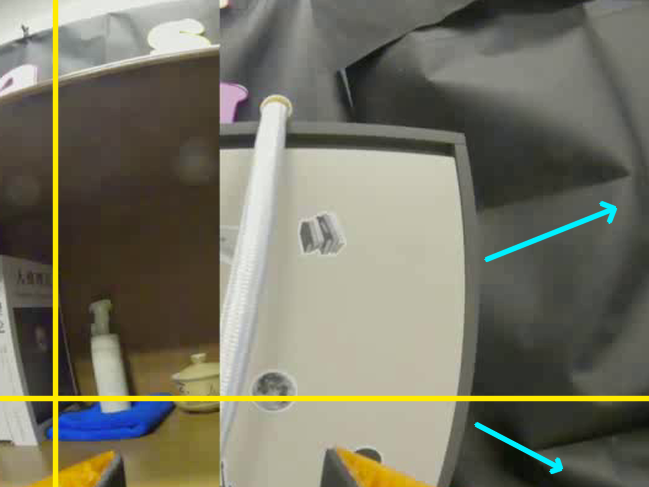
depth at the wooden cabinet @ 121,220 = 53.9 cm
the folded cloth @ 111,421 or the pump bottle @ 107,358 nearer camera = The folded cloth
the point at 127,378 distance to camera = 48.8 cm
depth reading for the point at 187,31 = 104.8 cm
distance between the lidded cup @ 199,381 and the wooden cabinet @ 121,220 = 30.0 cm
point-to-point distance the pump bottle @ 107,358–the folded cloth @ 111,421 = 12.2 cm
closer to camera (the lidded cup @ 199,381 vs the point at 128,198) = The lidded cup @ 199,381
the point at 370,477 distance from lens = 10.9 cm
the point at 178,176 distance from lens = 49.8 cm
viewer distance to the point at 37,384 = 35.4 cm
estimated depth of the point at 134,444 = 33.5 cm
